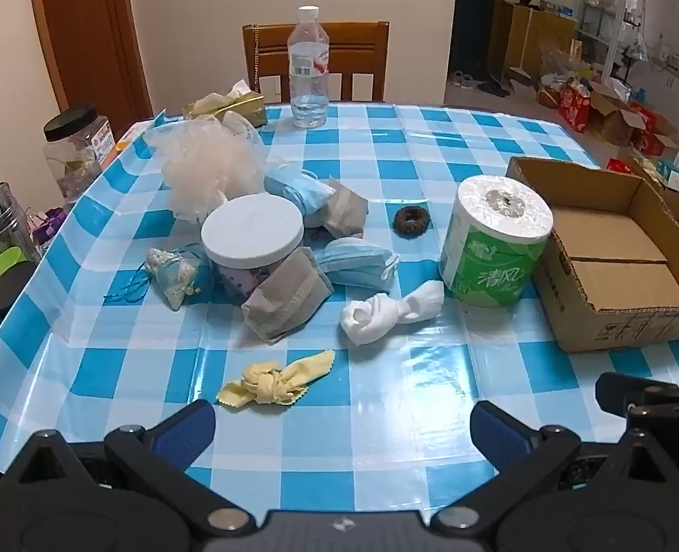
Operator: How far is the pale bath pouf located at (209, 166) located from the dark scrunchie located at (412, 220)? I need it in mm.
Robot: Roughly 252 mm
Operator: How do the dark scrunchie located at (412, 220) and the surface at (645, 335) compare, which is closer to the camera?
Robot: The surface at (645, 335)
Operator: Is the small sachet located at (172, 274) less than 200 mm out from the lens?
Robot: No
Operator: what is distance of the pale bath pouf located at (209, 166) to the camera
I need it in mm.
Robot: Roughly 405 mm
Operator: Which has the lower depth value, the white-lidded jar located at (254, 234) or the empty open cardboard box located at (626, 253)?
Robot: The white-lidded jar
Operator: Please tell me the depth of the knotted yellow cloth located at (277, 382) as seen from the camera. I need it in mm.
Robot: Roughly 304 mm
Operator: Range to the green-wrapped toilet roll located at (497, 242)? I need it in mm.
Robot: Roughly 324 mm
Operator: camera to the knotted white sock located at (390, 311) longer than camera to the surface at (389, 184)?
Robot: No
